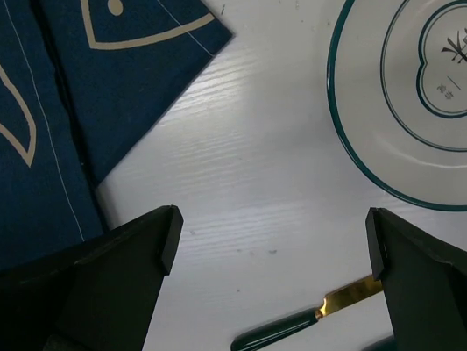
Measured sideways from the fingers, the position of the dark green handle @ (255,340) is 0.8 inches to the left.
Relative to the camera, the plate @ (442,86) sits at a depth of 8.7 inches.
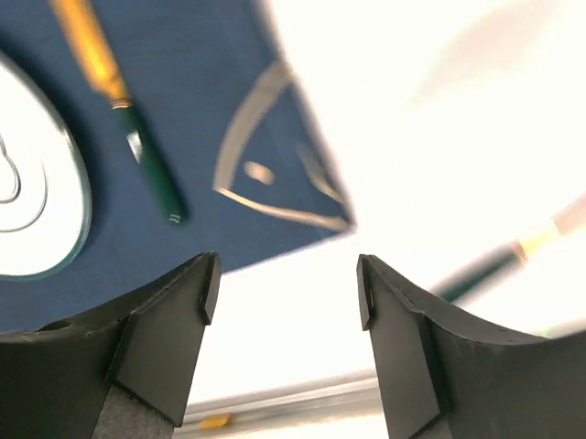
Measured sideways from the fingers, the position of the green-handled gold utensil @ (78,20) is 4.7 inches to the left.
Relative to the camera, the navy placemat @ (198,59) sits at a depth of 7.9 inches.
